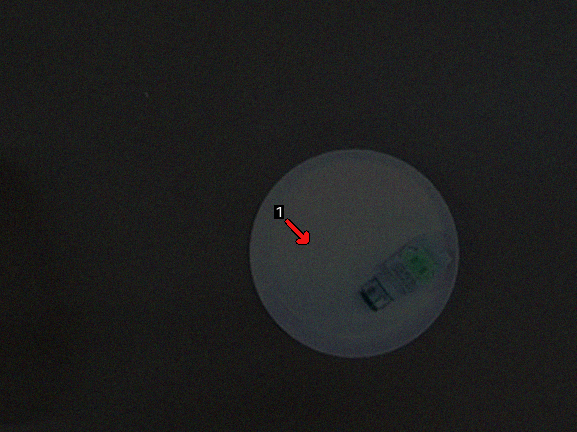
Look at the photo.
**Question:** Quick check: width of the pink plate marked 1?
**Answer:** approx. 186 mm

